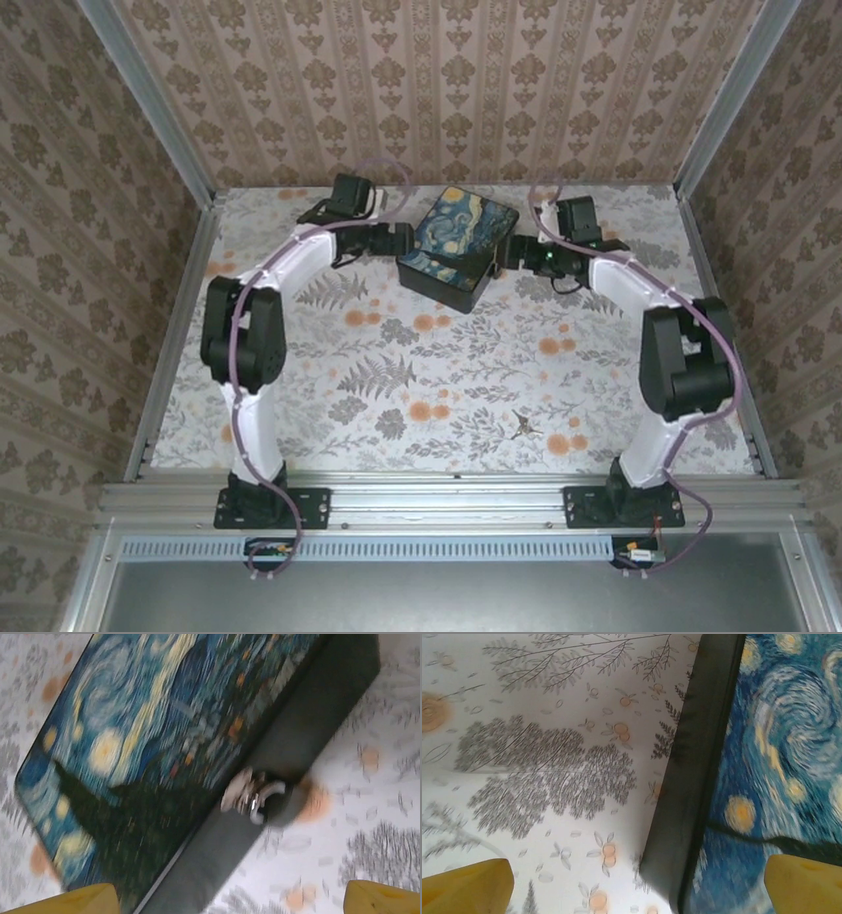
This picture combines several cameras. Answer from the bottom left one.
How far must the jaws travel forward to reach the level of the box located at x=174, y=720? Round it. Say it as you would aloud. Nine centimetres
How far is the padlock located at x=266, y=799 from the end of the gripper fingers? Round it. Say it as you would aloud. Eight centimetres
Measure the sideways offset of the box located at x=174, y=720 from the jaws. Round it. Say it as you would aloud. Left: three centimetres
In the end effector frame, what up/down move lines me up with the box located at x=174, y=720? Round it. Say it as you would aloud. Up: four centimetres
